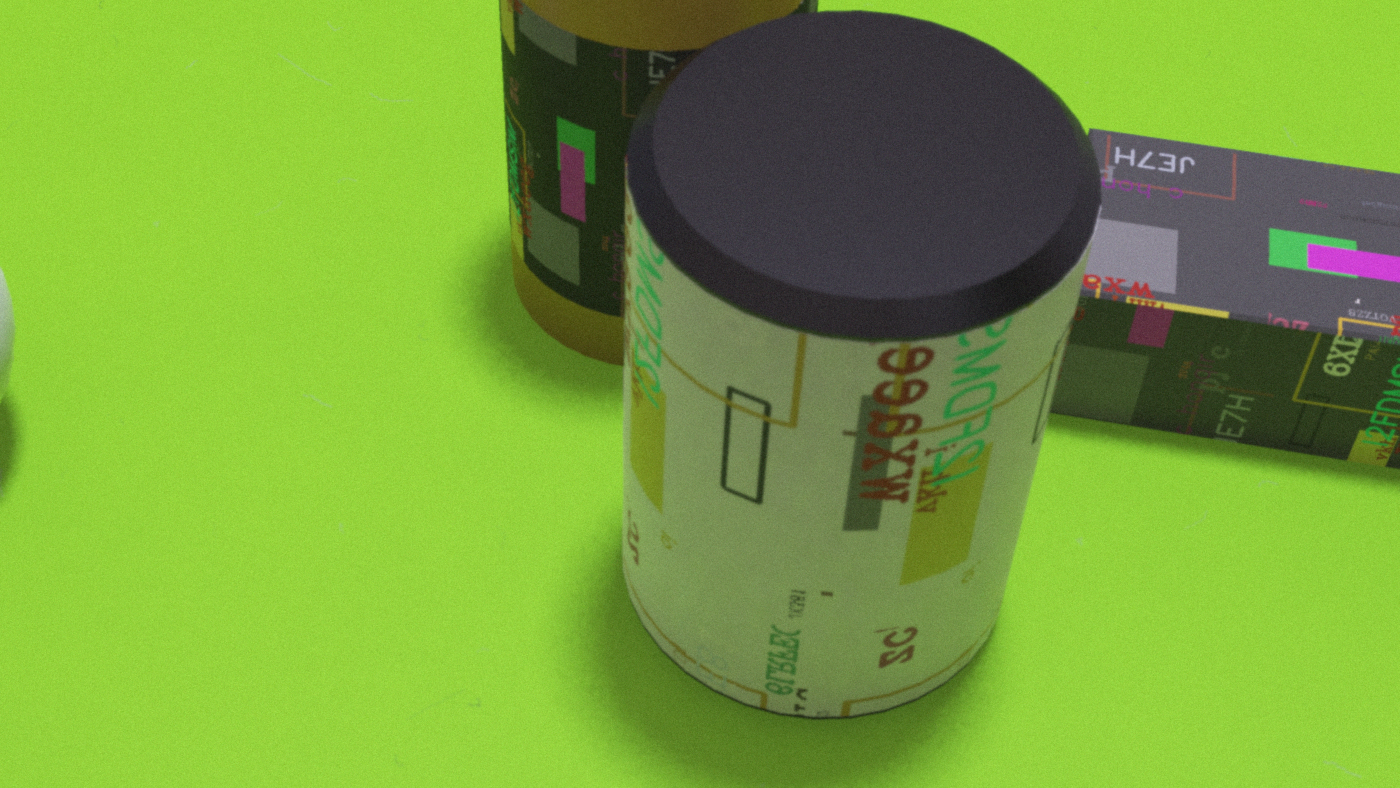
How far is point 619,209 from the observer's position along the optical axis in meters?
0.397

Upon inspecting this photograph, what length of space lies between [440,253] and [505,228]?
0.053 feet

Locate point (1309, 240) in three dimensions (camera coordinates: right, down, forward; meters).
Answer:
(0.122, -0.031, 0.410)

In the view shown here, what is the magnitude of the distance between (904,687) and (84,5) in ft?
0.903

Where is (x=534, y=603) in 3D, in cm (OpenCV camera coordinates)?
(-3.2, 4.0, 39.0)

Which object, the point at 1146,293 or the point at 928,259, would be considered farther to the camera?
the point at 1146,293

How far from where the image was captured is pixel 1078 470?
41.7 cm

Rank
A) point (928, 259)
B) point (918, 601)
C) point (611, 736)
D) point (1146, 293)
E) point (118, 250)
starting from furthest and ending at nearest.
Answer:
1. point (118, 250)
2. point (1146, 293)
3. point (611, 736)
4. point (918, 601)
5. point (928, 259)

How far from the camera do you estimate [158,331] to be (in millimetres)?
433

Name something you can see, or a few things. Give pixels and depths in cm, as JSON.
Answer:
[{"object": "can", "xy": [841, 351], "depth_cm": 29.7}]

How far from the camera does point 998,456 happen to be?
1.074 feet

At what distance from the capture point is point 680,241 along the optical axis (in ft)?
0.994

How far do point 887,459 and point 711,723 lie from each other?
0.082 metres

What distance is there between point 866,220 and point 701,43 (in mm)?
76

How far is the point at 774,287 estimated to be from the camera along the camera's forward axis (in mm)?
296

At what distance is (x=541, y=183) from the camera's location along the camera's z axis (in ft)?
1.324

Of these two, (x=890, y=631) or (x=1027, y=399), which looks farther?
(x=890, y=631)

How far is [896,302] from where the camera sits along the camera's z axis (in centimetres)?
29.4
